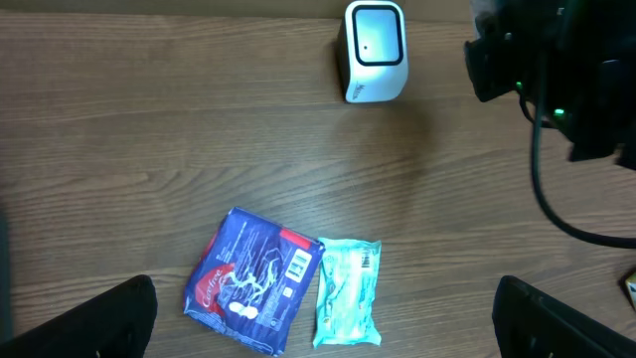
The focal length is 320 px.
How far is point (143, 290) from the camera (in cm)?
8.8
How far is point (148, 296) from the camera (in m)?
0.09
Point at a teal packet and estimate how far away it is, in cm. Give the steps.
Location: (350, 267)
Endpoints: (318, 292), (374, 292)
Size in the image = 374 - 318 = 56 px
Actual size ~ 6.8 cm
Distance = focal length * actual size / size in the image = 320 * 6.8 / 56 = 38.9 cm
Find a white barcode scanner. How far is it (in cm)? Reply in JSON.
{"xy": [372, 36], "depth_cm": 44.9}
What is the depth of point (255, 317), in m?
0.33
